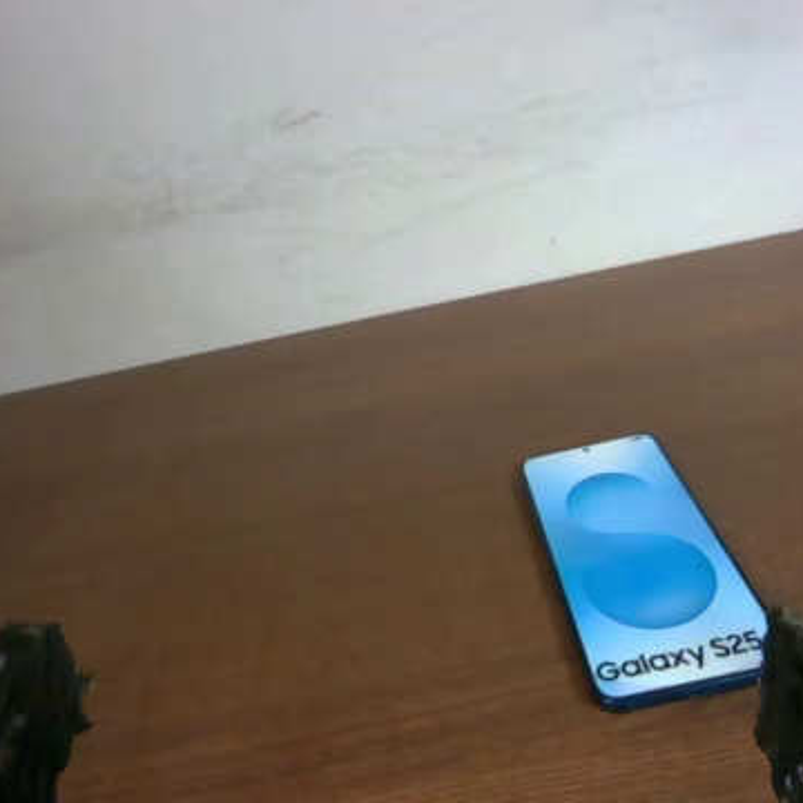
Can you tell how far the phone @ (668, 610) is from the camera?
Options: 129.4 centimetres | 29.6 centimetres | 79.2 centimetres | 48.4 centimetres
29.6 centimetres
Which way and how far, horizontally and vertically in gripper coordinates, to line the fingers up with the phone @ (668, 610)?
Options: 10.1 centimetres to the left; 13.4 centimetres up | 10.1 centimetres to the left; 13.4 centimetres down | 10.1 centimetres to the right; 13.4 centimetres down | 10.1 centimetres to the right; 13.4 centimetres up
10.1 centimetres to the right; 13.4 centimetres down
